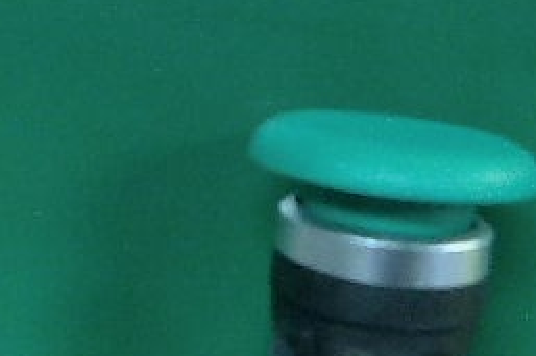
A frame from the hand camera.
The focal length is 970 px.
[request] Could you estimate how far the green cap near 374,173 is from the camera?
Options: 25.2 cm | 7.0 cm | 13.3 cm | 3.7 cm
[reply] 13.3 cm
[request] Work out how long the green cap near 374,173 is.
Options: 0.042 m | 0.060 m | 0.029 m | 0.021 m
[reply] 0.042 m
